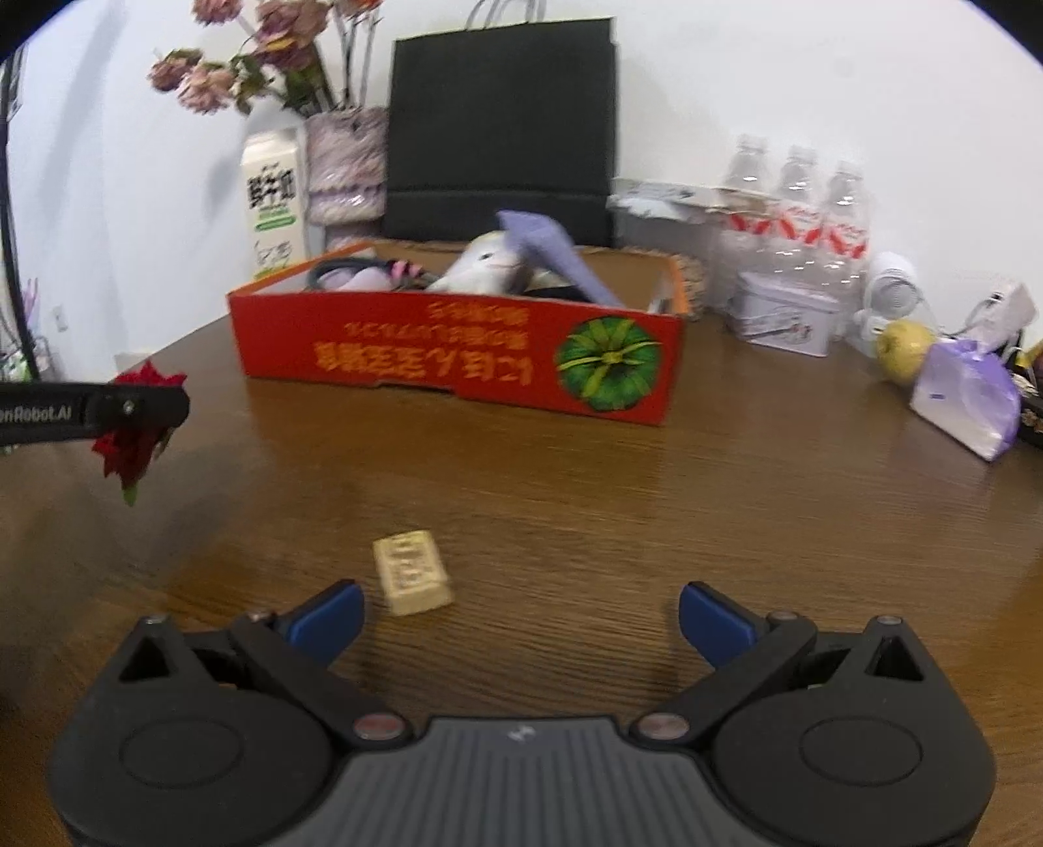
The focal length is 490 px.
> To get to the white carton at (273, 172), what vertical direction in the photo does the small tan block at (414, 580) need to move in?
up
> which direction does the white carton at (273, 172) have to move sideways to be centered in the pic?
right
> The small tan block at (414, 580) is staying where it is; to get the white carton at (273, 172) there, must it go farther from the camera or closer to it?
closer
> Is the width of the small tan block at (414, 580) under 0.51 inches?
no
